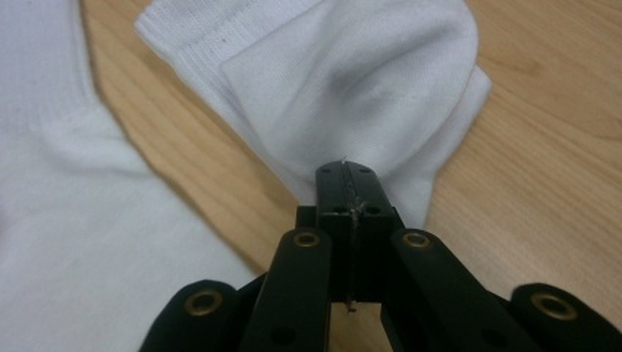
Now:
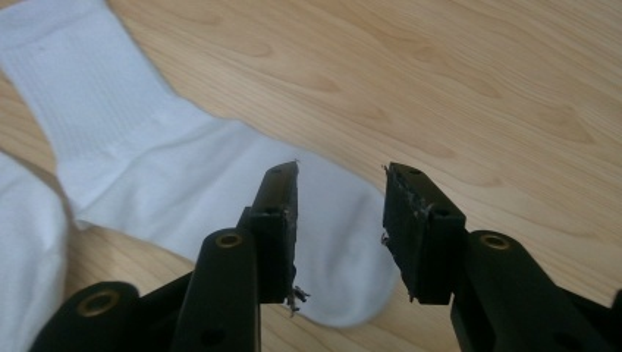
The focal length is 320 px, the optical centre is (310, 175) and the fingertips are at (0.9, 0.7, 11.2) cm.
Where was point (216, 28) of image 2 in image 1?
[534, 80]
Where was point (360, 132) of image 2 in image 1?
out of view
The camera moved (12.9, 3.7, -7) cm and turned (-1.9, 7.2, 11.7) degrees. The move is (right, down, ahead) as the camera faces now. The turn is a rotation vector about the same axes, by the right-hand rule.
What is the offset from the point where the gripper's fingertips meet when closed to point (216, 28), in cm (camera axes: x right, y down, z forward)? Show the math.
Match in image 1: (534, 80)
Lens distortion: small
With the camera's turn undone = (534, 80) rotated by (1.9, -7.2, -11.7) degrees = (458, 38)
Parallax in x = 458 - 216 = 242 px
Pixels from centre = 458 - 310 = 148 px
Depth = (focal length * move right - pixels from centre * move ahead) / parallax = (320 * 12.9 - 148 * (-7)) / 242 = (4128 - (-1036)) / 242 = 5164 / 242 = 21.3 cm
Right of the camera = (x - centre x) * depth / focal length = (216 - 310) * 21.3 / 320 = -6.3 cm
Down from the camera = (y - centre y) * depth / focal length = (28 - 175) * 21.3 / 320 = -9.8 cm
Offset = (right, down, depth) - fingertips = (-6.3, -9.8, 21.3) - (0.9, 0.7, 11.2) = (-7.2, -10.5, 10.1) cm
Between the fingers? no
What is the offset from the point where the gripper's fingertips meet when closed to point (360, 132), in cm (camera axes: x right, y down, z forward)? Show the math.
Match in image 1: out of view, so can't triangulate
Estimated depth ≈ 20.1 cm
Right of the camera = (x - centre x) * depth / focal length = (360 - 310) * 20.1 / 320 = 3.1 cm
Down from the camera = (y - centre y) * depth / focal length = (132 - 175) * 20.1 / 320 = -2.7 cm
Offset = (right, down, depth) - fingertips = (3.1, -2.7, 20.1) - (0.9, 0.7, 11.2) = (2.2, -3.4, 8.9) cm
Between the fingers? no
